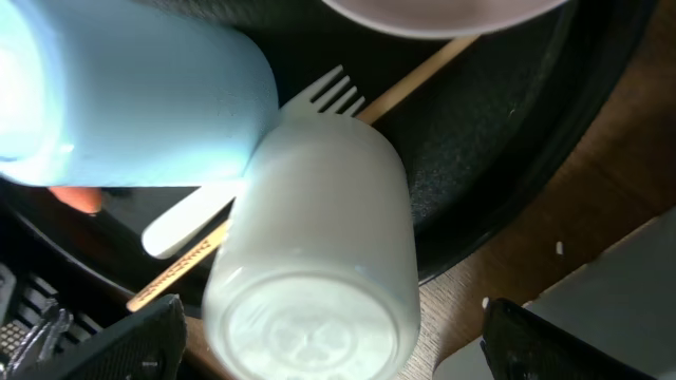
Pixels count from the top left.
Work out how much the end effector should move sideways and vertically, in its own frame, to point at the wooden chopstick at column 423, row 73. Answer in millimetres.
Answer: Shift 36 mm to the right and 56 mm up.
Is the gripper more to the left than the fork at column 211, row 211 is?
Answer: No.
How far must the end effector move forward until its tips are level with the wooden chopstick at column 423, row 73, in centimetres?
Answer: 8 cm ahead.
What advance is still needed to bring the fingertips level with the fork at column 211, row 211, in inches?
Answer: 4 in forward.
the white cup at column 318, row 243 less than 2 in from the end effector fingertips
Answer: Yes.
